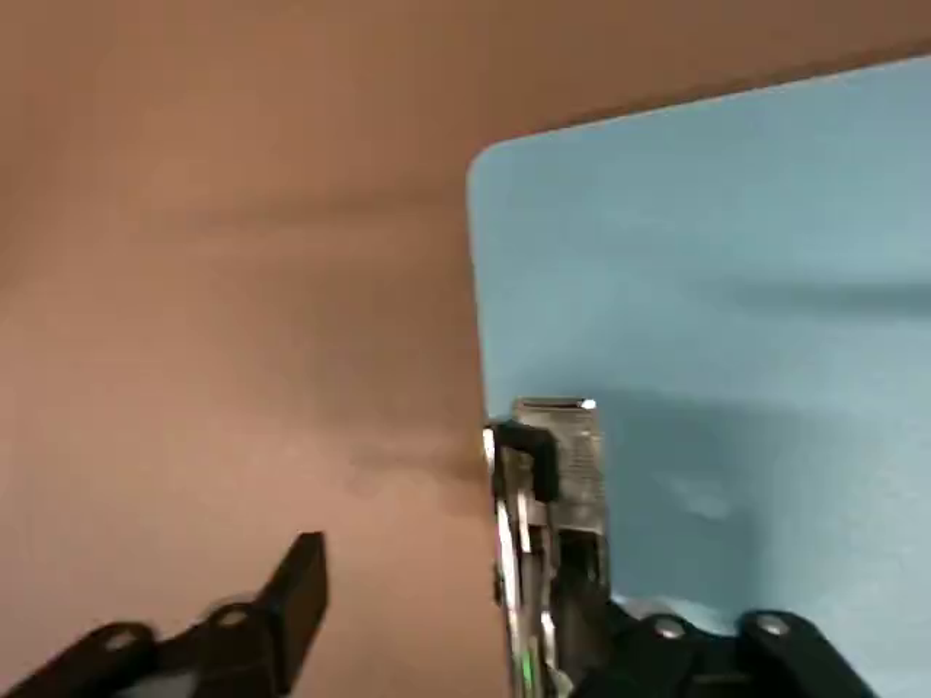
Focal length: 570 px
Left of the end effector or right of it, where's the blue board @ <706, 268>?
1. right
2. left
1.
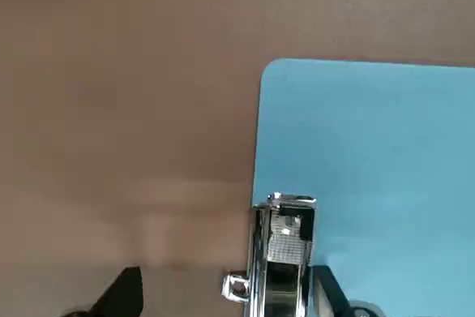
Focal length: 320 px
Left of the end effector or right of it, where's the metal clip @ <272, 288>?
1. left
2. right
2.
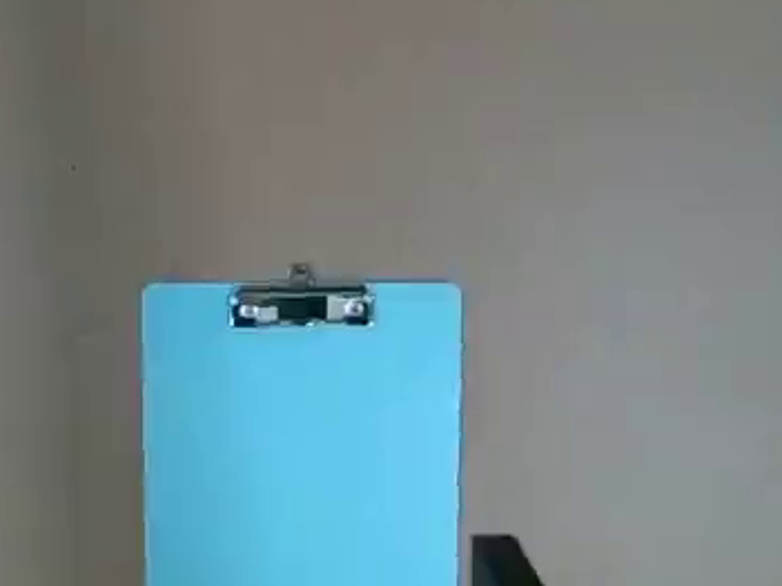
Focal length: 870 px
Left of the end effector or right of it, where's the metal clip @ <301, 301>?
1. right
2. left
1.
